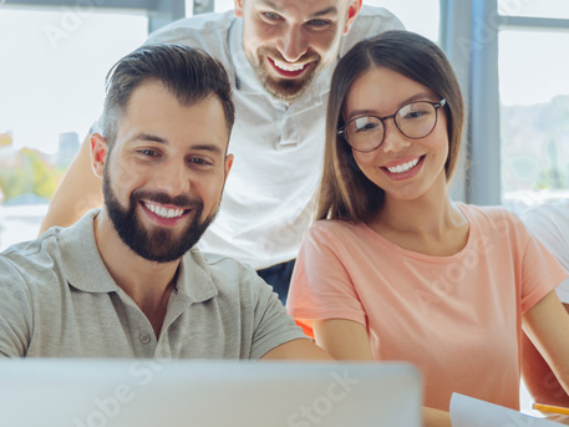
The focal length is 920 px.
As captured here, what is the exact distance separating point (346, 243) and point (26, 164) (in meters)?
1.67

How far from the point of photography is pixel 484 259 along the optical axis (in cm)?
178

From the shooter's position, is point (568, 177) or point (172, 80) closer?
point (172, 80)

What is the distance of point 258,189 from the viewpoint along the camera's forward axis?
2255 millimetres

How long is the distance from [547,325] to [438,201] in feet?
1.02

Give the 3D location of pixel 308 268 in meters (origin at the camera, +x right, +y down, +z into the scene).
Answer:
(0.04, 0.10, 1.71)

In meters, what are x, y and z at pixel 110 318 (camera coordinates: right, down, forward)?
(-0.26, 0.15, 1.34)

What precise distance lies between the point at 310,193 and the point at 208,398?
1.60 metres

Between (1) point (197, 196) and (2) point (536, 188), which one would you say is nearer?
(1) point (197, 196)

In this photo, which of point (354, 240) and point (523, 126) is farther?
point (523, 126)

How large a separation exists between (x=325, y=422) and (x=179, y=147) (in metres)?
0.82

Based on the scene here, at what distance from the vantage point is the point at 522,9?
405 cm

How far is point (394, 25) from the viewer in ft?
7.13

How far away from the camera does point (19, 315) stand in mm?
1266

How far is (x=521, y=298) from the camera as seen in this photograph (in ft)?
5.96

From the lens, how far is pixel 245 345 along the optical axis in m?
1.43

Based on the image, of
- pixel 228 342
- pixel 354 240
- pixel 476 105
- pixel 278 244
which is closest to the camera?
pixel 228 342

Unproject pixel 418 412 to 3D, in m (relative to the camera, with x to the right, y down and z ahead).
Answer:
(0.10, 0.14, 0.68)

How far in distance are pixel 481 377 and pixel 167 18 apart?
1.95 metres

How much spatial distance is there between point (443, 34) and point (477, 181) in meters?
0.63

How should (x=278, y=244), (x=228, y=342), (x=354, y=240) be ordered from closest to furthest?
(x=228, y=342) < (x=354, y=240) < (x=278, y=244)

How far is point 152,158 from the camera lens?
143 cm

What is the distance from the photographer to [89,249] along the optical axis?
4.55 feet
